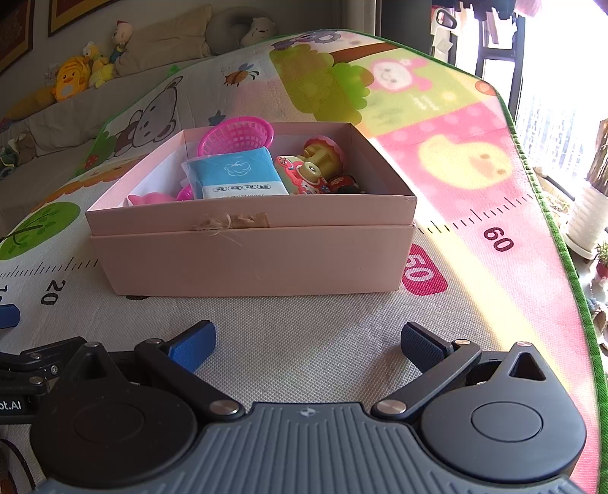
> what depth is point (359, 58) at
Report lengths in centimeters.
42.1 cm
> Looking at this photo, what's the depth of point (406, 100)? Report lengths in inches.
15.3 in
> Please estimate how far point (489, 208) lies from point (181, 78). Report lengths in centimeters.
74.6 cm
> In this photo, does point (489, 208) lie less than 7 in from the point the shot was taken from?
no
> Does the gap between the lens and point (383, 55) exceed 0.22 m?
yes
